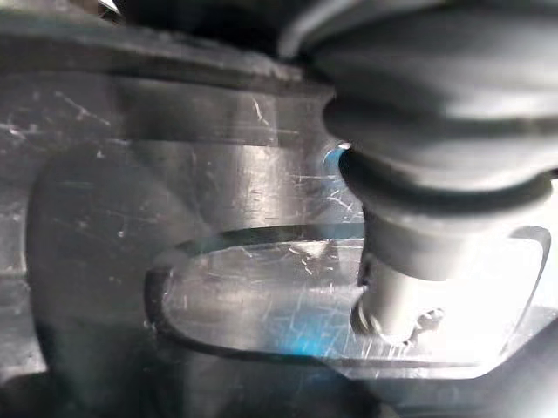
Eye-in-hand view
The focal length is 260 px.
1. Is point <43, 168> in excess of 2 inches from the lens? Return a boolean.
True
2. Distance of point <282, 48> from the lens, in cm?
Around 7.4 centimetres
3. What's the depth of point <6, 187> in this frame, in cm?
Around 13.6 centimetres
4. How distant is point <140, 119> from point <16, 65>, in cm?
Around 5.0 centimetres
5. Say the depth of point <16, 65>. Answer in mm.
Around 106 millimetres
